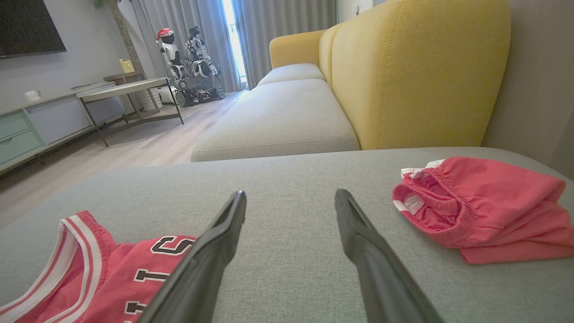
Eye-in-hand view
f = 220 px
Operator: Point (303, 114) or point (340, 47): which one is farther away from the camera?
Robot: Point (340, 47).
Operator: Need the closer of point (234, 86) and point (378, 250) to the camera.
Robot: Point (378, 250).
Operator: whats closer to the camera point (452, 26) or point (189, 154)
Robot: Point (452, 26).
